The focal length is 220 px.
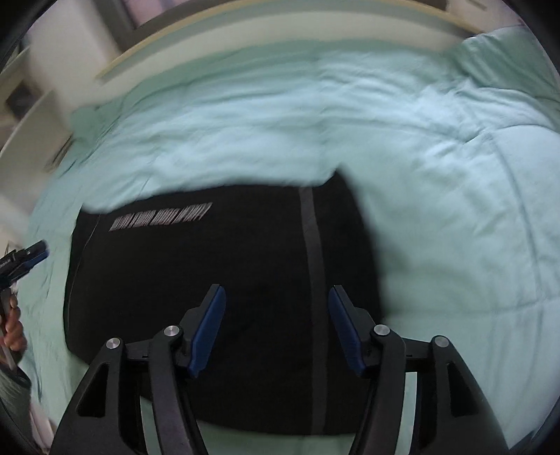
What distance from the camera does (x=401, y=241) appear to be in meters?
0.26

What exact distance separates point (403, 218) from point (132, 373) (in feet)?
1.04

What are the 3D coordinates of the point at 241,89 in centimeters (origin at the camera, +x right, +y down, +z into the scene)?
(-9.4, -34.6, 43.4)

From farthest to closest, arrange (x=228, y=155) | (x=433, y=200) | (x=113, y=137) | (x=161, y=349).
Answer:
(x=113, y=137)
(x=228, y=155)
(x=433, y=200)
(x=161, y=349)

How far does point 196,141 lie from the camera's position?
1.296 feet

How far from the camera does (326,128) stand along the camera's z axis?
35.1 cm

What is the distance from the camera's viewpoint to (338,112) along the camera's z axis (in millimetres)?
360

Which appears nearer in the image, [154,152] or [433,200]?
[433,200]

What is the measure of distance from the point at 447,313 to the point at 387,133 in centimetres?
30.8

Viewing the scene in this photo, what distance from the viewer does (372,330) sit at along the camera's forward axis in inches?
2.79

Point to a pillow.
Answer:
[507, 56]

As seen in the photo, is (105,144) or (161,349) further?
(105,144)

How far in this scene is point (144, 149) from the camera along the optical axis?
1.383ft

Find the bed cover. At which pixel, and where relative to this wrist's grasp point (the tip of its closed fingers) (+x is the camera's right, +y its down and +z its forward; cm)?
(420, 139), offset (25.3, -20.5, 17.7)

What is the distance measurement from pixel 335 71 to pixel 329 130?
8.12 inches

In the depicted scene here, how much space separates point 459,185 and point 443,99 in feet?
0.87

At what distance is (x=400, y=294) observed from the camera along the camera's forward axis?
23.1cm

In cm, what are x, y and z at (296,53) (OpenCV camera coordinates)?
(4.3, -46.9, 41.8)

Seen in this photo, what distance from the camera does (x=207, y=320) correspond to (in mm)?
80
